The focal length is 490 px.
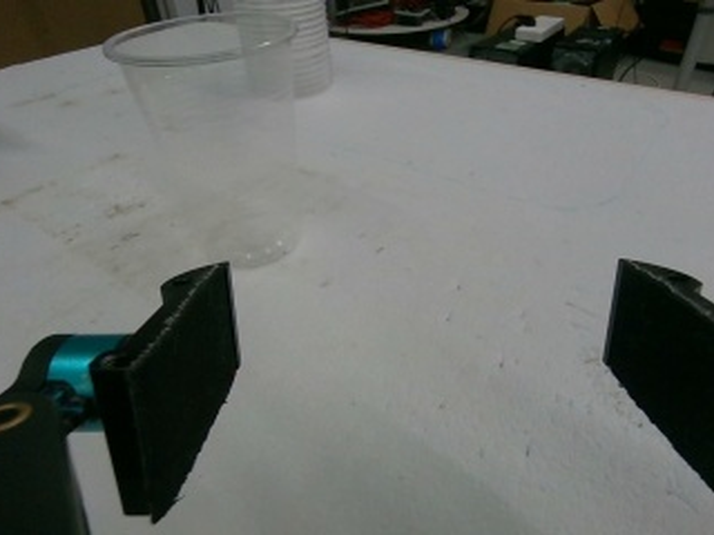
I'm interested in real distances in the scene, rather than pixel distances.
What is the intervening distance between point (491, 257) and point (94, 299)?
0.174 m

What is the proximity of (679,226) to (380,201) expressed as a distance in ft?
0.476

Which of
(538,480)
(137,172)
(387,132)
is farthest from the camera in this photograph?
(387,132)

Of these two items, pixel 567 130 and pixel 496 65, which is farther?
pixel 496 65

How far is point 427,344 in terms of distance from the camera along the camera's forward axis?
17.8cm

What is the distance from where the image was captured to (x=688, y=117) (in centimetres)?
32.0

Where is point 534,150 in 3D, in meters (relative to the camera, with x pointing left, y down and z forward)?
(-0.109, -0.072, 0.293)

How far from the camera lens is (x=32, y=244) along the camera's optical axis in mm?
247

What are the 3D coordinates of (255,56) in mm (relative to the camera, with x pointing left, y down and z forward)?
(35, -74, 170)

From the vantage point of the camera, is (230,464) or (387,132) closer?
(230,464)

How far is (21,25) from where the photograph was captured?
1.489 metres

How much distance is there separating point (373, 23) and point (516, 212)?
8.813 feet

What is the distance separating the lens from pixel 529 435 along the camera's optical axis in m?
0.147

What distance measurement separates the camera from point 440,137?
317 mm

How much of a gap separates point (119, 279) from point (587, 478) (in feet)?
0.655

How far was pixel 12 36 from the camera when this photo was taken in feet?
4.851

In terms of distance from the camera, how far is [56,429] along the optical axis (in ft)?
0.181

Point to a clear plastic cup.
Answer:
(213, 134)
